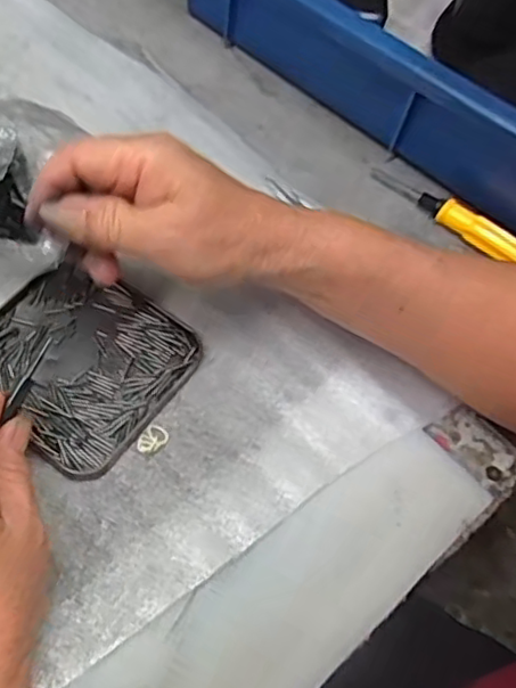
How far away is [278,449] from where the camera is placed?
34.4 cm

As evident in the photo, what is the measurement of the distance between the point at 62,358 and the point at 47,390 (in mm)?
21

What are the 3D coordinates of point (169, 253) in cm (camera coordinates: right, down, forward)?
(-3.9, -3.8, 29.0)

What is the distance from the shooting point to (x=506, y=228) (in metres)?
0.438

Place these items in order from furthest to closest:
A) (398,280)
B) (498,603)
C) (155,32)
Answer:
(498,603), (155,32), (398,280)

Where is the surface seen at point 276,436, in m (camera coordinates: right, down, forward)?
(0.007, 0.046, 0.347)

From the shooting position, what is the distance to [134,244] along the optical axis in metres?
0.289

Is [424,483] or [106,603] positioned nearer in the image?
[106,603]

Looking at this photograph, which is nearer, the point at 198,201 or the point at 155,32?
the point at 198,201

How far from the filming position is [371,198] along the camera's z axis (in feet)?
1.497

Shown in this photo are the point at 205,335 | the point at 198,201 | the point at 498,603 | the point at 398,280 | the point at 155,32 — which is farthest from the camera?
the point at 498,603

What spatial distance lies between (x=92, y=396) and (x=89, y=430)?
1.9 centimetres

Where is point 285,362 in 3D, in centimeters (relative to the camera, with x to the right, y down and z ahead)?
(1.2, 1.0, 36.9)

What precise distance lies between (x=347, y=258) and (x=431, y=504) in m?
0.124

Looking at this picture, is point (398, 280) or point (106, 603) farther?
point (398, 280)

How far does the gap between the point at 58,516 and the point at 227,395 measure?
104 millimetres

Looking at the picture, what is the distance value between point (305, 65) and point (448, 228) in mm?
140

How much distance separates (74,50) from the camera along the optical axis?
0.452 metres

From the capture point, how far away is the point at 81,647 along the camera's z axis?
28.1cm

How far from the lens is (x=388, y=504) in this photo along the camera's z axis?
13.46 inches

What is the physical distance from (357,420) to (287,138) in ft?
0.683

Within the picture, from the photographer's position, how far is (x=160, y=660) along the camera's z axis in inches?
11.36

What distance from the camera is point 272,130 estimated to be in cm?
47.2
